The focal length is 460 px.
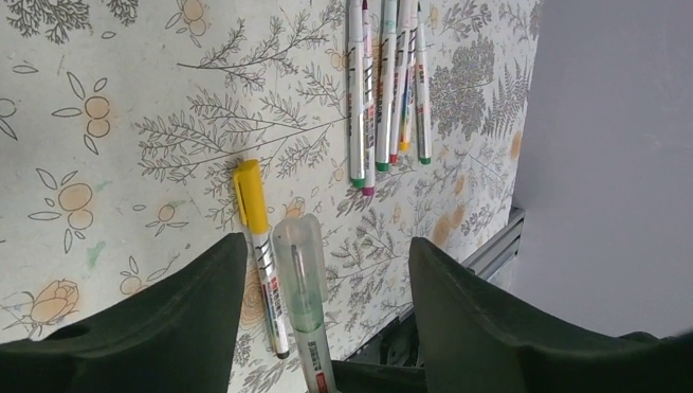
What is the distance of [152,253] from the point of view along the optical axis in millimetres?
213

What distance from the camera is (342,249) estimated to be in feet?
1.125

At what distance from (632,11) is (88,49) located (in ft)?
2.048

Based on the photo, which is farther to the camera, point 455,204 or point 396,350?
point 455,204

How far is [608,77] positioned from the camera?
598 mm

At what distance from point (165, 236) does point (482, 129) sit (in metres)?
0.390

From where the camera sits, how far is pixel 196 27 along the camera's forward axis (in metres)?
0.202

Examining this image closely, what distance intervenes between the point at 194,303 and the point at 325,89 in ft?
0.695

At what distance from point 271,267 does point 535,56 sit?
54.0cm

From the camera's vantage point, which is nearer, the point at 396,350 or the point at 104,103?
the point at 104,103

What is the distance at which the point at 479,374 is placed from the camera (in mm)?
79

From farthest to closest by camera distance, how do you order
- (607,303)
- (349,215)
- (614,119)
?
(607,303)
(614,119)
(349,215)

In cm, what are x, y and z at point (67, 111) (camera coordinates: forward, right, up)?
(16.8, -10.6, 3.2)

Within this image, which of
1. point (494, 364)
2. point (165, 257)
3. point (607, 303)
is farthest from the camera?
point (607, 303)

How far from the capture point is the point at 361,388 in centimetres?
17.7

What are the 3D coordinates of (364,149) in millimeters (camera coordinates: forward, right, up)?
(318, 12, 33)

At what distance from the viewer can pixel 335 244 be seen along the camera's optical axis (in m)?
0.334

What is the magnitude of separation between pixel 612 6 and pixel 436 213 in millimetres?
370

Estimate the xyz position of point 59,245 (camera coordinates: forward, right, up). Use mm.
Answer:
(178, -114, -19)

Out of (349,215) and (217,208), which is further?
(349,215)

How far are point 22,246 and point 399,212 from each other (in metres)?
0.288

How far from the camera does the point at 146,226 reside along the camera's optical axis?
20.7 centimetres

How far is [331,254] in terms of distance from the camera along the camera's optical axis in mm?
332
